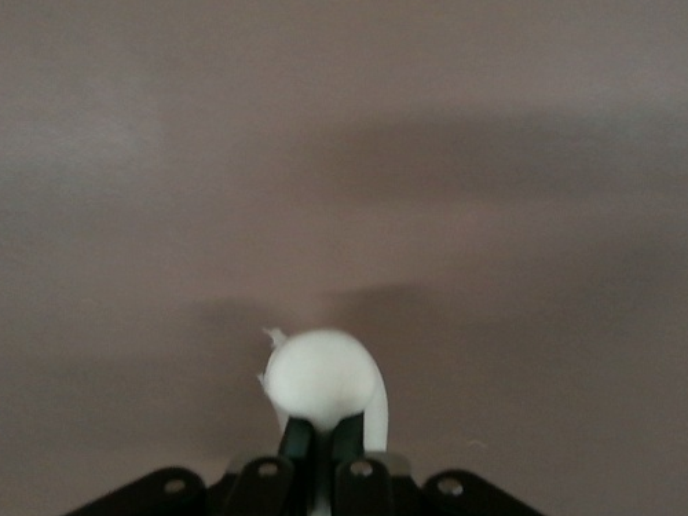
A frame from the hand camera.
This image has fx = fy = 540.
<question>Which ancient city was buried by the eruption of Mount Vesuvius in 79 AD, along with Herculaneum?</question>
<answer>Pompeii</answer>
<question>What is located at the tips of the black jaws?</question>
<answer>A white, rounded object</answer>
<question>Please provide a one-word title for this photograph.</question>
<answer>Grasp</answer>
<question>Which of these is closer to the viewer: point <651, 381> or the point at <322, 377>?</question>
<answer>the point at <322, 377></answer>
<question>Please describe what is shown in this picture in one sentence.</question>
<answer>A black two-jawed gripper is seen with a smooth, white, rounded object at its tips, above a plain brownish-grey surface.</answer>
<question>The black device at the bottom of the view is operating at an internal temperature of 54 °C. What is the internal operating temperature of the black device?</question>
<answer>54 °C</answer>
